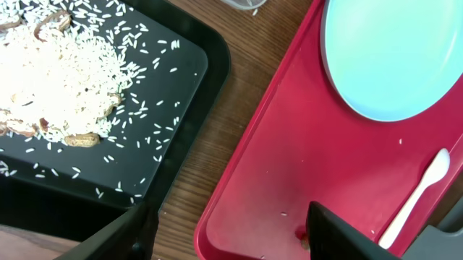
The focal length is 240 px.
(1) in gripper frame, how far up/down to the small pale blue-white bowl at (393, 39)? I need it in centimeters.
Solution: Go 5.2cm up.
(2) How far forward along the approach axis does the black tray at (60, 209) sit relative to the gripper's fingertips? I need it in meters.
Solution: Approximately 0.071m.
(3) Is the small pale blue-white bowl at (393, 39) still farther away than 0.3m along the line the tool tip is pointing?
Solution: no
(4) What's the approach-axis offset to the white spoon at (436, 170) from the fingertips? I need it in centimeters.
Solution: That'd be 18.2cm.
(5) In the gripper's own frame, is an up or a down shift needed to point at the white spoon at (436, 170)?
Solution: Move the gripper down.
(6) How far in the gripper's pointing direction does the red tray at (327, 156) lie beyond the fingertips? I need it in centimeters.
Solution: Approximately 15.3cm.
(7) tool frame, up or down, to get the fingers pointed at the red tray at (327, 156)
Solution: In gripper coordinates, the vertical direction toward the red tray at (327, 156) is down.
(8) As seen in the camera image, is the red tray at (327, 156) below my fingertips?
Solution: No.
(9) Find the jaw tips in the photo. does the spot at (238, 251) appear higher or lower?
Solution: In the photo, the spot at (238, 251) appears lower than the jaw tips.
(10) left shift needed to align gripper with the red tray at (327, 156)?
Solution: no
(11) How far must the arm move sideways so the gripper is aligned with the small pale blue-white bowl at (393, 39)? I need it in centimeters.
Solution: Approximately 16.7cm right.
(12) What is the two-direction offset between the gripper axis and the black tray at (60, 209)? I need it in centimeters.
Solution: It's 14.0cm left and 7.0cm down in the gripper's frame.
